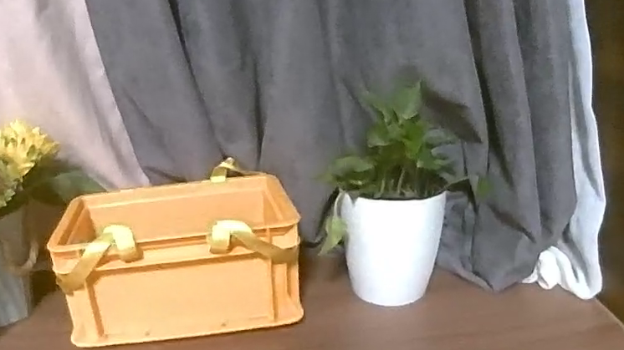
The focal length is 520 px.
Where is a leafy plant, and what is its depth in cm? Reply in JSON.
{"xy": [405, 164], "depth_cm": 61.6}
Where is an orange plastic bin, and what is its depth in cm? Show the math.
Location: (201, 258)
Edge pixels: (55, 275), (298, 246)
Apparent span = √((298 - 55)² + (275 - 246)²) = 245 px
True span ≈ 28.3 cm
Distance = focal length · true span / apparent span = 520 · 28.3 / 245 = 60.1 cm
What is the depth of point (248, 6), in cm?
69.0
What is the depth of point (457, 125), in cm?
67.5
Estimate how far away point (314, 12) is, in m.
0.639
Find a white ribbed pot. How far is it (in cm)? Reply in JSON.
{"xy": [391, 235], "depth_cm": 61.9}
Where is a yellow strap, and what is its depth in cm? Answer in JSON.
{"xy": [117, 235], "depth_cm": 55.1}
